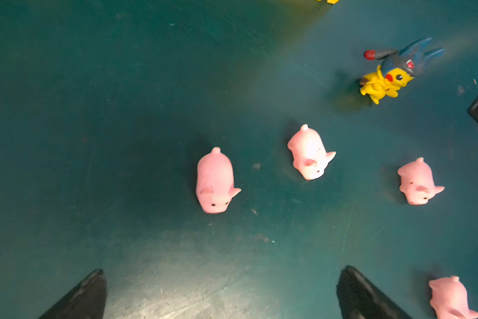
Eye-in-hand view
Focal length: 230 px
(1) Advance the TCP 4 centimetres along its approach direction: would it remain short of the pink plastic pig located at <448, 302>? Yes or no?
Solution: Yes.
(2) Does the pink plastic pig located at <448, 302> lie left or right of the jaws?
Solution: Right.
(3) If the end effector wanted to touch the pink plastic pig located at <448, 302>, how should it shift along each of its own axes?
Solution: Right: 23.6 centimetres, down: 15.9 centimetres, forward: 8.1 centimetres.
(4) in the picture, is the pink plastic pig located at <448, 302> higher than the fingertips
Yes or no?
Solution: No.
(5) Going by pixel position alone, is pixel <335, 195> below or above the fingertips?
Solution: Above.
